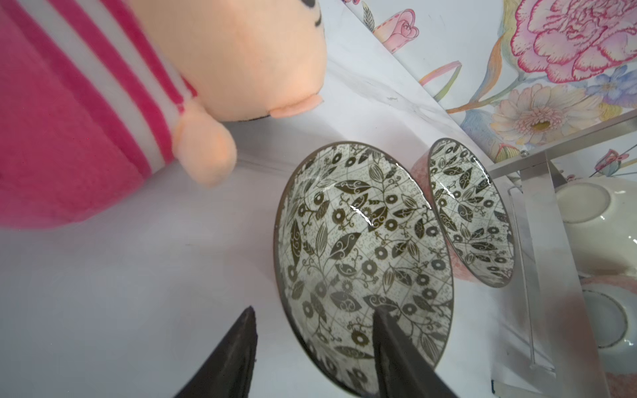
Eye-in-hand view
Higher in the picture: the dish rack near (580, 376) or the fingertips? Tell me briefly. The fingertips are higher in the picture.
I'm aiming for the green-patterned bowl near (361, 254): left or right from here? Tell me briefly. It's right for the green-patterned bowl near (361, 254).
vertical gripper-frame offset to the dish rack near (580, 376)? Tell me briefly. Nudge it 11.8 centimeters down.
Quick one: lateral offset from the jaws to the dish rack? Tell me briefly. From here, 21.6 centimeters to the right.
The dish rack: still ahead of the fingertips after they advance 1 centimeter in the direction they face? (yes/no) yes
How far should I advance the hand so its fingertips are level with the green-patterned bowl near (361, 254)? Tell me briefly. 6.7 centimeters ahead.
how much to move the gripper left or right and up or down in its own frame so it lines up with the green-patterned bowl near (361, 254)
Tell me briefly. Shift 3.6 centimeters to the right and 2.4 centimeters down.
